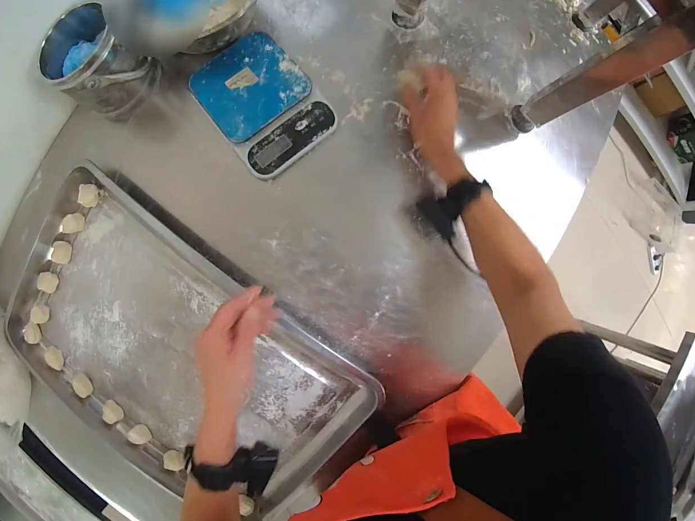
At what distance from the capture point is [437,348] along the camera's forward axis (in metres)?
0.503

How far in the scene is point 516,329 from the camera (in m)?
0.329

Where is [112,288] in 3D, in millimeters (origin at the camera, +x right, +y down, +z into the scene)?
(-359, 49, 447)

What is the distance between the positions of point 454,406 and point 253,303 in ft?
1.067

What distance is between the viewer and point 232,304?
0.340 metres

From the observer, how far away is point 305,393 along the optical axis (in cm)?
48.6

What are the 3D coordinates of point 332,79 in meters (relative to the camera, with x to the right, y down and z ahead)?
(-0.018, -0.264, 0.461)

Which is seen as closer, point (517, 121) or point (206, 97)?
point (206, 97)

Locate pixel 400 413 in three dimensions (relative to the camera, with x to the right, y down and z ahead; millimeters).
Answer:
(85, 239, 502)

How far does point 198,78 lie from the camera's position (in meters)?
0.410

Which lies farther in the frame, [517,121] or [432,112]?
[517,121]

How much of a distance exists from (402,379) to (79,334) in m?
0.525

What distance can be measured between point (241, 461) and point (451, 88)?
51.3 cm

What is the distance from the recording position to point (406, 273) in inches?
19.44

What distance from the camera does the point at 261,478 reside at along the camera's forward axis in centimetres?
32.0

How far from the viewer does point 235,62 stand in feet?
1.354

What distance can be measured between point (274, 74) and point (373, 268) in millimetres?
306

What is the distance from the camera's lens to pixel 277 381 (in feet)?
1.574

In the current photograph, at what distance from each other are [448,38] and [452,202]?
29.0 centimetres

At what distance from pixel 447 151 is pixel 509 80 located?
226mm
